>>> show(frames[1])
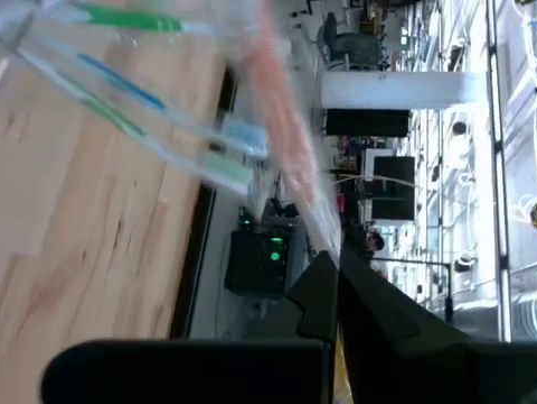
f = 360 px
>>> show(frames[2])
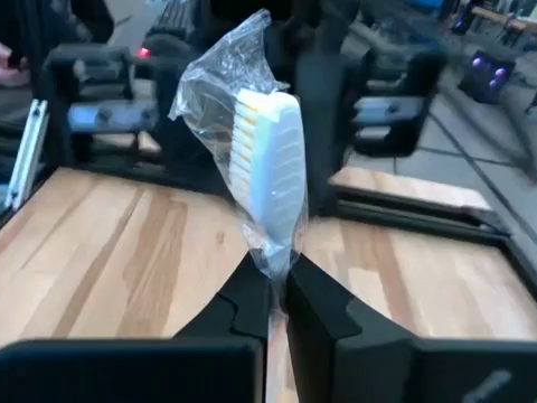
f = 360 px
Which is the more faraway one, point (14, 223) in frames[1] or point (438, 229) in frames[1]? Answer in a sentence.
Of the pair point (14, 223) in frames[1] and point (438, 229) in frames[1], the one farther out is point (438, 229) in frames[1].
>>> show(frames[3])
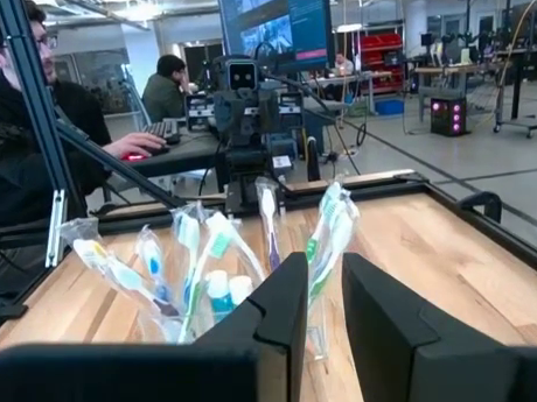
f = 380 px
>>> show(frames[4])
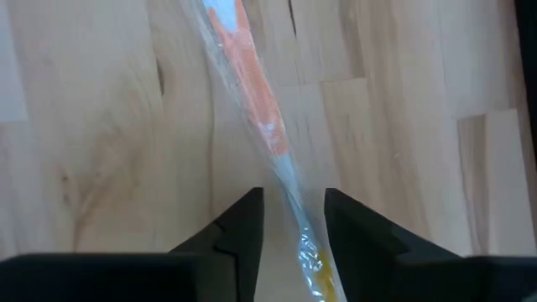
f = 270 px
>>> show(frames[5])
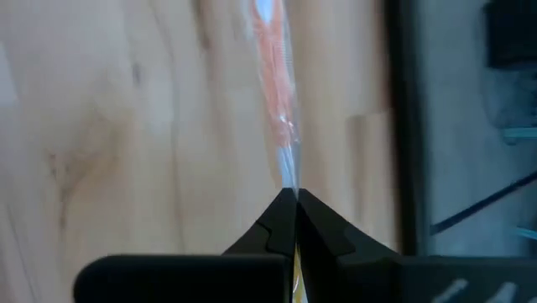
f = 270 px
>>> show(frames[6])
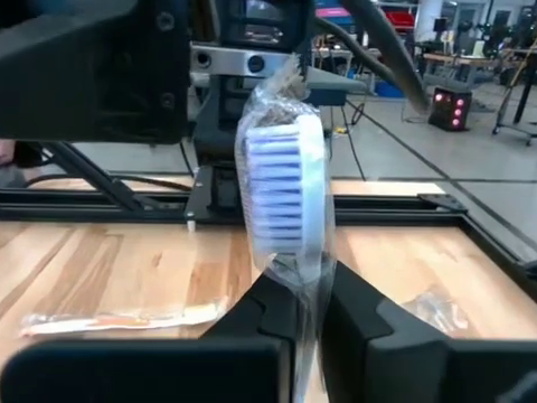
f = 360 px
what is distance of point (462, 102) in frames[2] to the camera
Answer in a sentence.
From the look of it, point (462, 102) in frames[2] is 436 centimeters from the camera.
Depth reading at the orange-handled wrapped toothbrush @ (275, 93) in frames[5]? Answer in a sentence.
The distance between the lens and the orange-handled wrapped toothbrush @ (275, 93) in frames[5] is 16 centimeters.
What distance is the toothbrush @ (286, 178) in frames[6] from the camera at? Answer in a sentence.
The distance between the lens and the toothbrush @ (286, 178) in frames[6] is 8 centimeters.
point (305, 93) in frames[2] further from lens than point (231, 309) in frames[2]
yep
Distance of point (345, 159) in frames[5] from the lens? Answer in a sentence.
The camera is separated from point (345, 159) in frames[5] by 19 centimeters.
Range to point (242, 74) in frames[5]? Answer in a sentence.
Along the camera's viewing axis, point (242, 74) in frames[5] is 15 centimeters out.
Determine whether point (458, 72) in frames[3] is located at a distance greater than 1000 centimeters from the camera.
nope
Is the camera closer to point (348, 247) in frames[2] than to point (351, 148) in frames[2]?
nope
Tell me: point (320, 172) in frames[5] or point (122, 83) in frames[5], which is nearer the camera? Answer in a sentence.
Comparing how far point (320, 172) in frames[5] and point (122, 83) in frames[5] are from the camera, the nearer is point (122, 83) in frames[5].
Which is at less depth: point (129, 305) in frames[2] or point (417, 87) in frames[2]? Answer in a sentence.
Depth-wise, of point (129, 305) in frames[2] and point (417, 87) in frames[2], the nearer is point (417, 87) in frames[2].
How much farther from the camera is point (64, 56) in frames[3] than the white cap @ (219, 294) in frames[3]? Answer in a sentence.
Relative to the white cap @ (219, 294) in frames[3], point (64, 56) in frames[3] is further back by 410 centimeters.
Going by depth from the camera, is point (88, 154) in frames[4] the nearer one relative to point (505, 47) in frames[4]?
yep
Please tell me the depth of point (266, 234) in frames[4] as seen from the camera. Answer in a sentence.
The camera is separated from point (266, 234) in frames[4] by 11 centimeters.
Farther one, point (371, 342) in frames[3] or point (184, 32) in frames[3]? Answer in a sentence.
Seen from the camera, of point (371, 342) in frames[3] and point (184, 32) in frames[3] the further one is point (184, 32) in frames[3].
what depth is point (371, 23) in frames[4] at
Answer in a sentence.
Seen from the camera, point (371, 23) in frames[4] lies at a depth of 12 centimeters.
